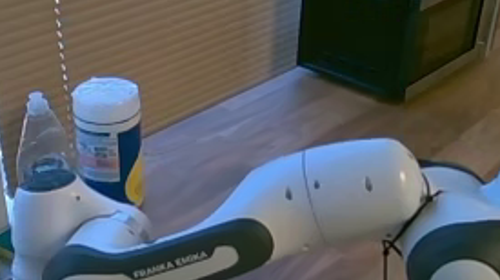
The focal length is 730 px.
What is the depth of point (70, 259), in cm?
78.4
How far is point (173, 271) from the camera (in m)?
0.765
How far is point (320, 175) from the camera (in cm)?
75.9
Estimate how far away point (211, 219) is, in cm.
76.9
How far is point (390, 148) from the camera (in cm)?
75.1
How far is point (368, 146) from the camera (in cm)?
76.0
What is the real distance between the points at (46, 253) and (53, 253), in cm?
0.9
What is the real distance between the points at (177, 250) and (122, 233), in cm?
10.4
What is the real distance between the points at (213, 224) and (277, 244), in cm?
7.0
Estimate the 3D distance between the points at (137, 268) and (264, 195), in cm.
15.4
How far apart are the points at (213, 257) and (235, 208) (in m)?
0.056
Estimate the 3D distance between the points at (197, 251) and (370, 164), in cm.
19.8
